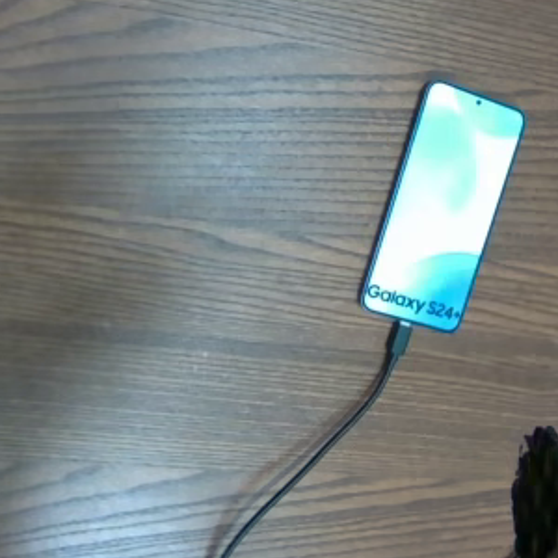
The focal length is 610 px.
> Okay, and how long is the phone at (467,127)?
around 16 cm
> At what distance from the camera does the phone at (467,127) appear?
around 40 cm
